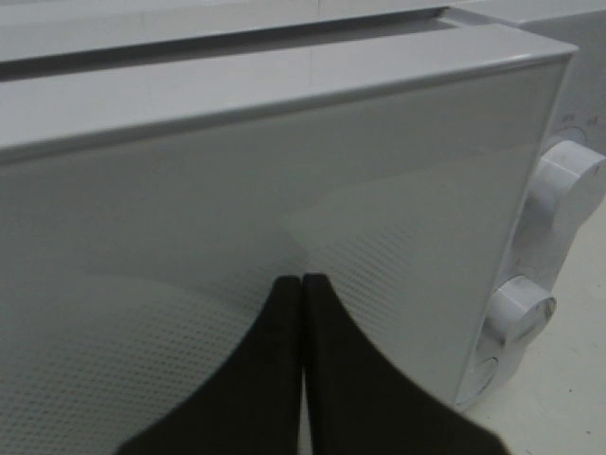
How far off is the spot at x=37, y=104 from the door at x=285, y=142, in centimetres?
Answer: 4.8 centimetres
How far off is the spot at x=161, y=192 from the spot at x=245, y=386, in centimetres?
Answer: 4.2 centimetres
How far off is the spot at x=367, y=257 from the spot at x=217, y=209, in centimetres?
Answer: 5.2 centimetres
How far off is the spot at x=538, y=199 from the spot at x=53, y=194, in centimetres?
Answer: 17.5 centimetres
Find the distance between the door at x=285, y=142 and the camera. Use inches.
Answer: 4.0 inches
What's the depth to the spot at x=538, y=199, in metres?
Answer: 0.190 metres
